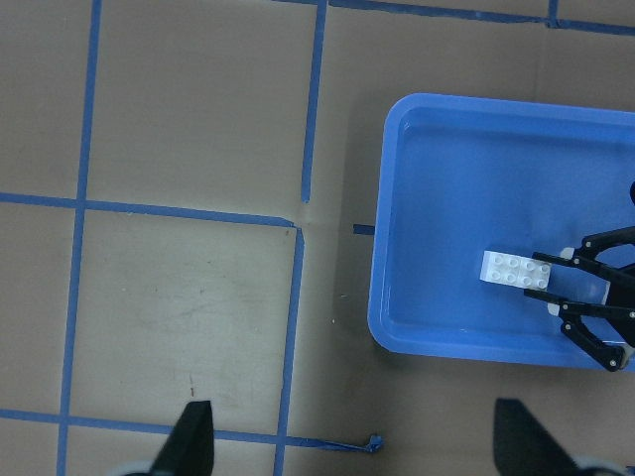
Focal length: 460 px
> For a straight-on approach to the tray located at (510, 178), what lateral and vertical repositioning does the gripper need first?
19.3 cm right, then 8.8 cm up
> Measured only along the gripper's pointing direction, how far away from the fingertips is the tray?
34.5 cm
